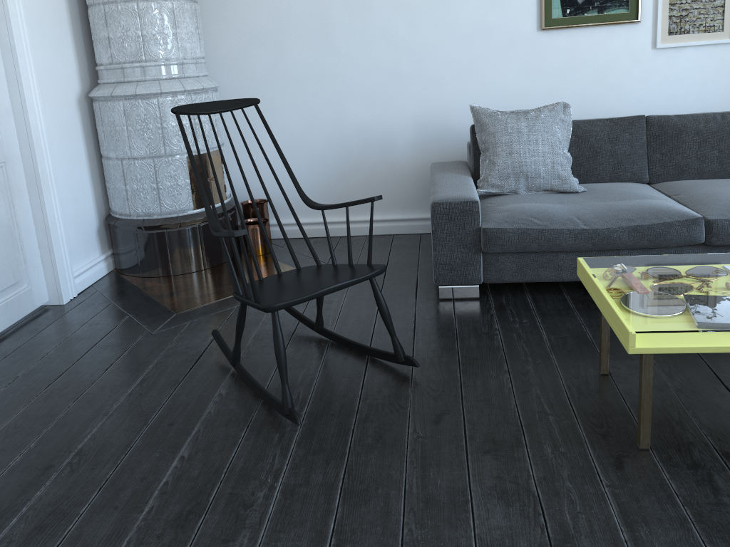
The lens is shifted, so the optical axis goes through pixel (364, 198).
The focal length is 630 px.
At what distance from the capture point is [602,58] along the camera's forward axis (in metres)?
3.71

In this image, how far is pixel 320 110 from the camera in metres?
3.95

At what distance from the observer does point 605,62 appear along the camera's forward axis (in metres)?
3.71

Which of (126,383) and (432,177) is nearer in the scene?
(126,383)

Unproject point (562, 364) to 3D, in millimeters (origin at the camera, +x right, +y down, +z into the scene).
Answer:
(718, 604, 2286)

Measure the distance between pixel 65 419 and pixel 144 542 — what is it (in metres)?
0.76

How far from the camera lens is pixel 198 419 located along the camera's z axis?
6.86ft

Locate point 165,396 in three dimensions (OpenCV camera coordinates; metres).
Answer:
(-0.72, 0.71, 2.26)

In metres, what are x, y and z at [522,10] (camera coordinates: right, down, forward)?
(0.92, -1.11, 3.69)

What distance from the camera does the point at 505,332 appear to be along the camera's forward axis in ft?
8.41

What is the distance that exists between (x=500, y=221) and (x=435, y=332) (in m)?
0.60

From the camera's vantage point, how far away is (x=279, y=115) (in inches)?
157

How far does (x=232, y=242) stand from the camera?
2.10m

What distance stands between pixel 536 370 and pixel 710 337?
0.71m

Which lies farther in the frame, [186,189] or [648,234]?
[186,189]

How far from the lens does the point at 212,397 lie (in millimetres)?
2226

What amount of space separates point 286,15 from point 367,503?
295cm

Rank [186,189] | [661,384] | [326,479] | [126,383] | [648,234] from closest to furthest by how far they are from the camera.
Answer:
[326,479] → [661,384] → [126,383] → [648,234] → [186,189]

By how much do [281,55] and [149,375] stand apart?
2.18 metres

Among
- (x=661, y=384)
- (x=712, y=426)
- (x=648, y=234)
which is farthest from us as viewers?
(x=648, y=234)

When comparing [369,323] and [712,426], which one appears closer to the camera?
[712,426]

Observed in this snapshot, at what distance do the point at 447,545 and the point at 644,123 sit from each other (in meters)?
2.65

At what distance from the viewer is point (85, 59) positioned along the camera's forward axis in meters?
3.58
